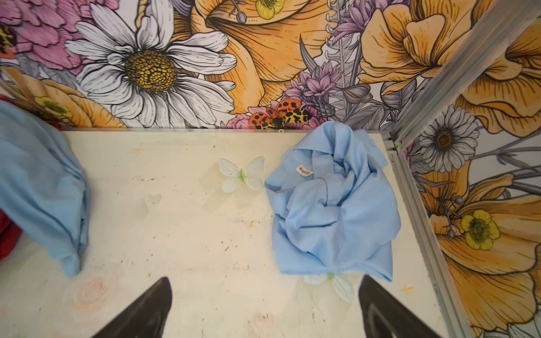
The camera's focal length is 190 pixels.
From the image, the width of the paler sky-blue cloth at (337, 218) is estimated at 8.4 inches.
Checking the paler sky-blue cloth at (337, 218) against the white label, the one with less depth is the paler sky-blue cloth.
